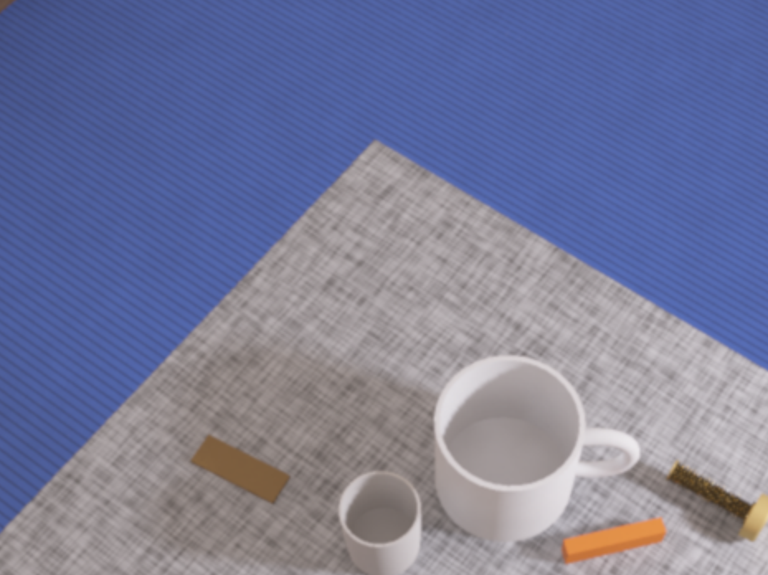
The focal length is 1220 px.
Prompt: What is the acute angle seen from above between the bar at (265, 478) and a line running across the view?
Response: 30 deg

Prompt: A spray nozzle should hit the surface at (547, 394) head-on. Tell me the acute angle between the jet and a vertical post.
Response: 90 deg

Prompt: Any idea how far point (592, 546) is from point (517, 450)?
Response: 8 centimeters

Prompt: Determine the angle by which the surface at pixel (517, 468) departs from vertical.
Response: 90 deg

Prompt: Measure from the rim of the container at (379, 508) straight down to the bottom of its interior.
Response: 5 centimeters

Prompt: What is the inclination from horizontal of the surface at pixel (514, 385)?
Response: 90 deg

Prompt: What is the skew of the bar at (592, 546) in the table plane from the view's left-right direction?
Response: 12 deg

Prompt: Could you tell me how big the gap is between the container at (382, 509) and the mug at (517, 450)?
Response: 2 centimeters

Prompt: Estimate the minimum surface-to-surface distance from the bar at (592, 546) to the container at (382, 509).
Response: 9 centimeters

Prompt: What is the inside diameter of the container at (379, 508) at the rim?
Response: 4 centimeters

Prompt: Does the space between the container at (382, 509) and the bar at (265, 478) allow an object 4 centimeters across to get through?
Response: yes

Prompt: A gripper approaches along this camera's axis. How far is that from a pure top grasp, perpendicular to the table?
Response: 33 deg

